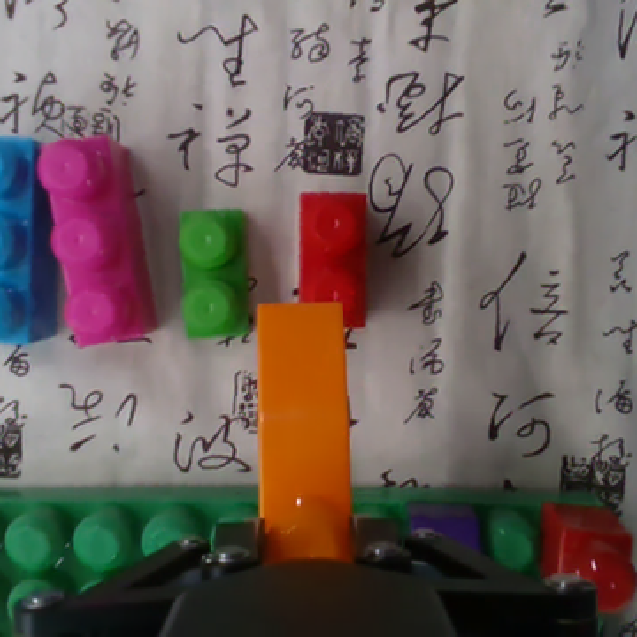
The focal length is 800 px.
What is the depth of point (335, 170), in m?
0.403
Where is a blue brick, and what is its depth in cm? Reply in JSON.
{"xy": [2, 312], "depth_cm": 35.0}
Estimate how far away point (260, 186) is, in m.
0.403
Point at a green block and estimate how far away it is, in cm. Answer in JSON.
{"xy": [211, 236], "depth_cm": 36.6}
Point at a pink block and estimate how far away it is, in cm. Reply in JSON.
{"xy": [85, 165], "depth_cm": 34.5}
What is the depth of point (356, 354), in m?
0.408
